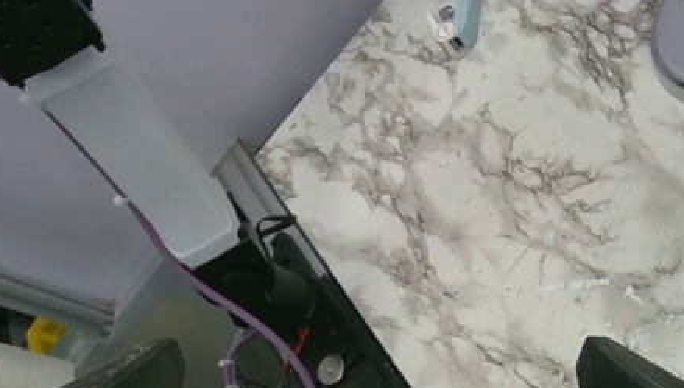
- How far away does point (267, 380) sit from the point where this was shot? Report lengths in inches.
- Maybe 26.0 in.
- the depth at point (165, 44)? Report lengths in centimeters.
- It's roughly 78.7 cm from the lens.
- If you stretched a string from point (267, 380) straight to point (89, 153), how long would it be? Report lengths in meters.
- I get 0.299 m.
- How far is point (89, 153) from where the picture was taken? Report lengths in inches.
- The camera is 18.4 in from point (89, 153).
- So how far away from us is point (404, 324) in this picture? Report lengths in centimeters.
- Point (404, 324) sits about 57.9 cm away.
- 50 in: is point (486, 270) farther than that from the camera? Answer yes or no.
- no
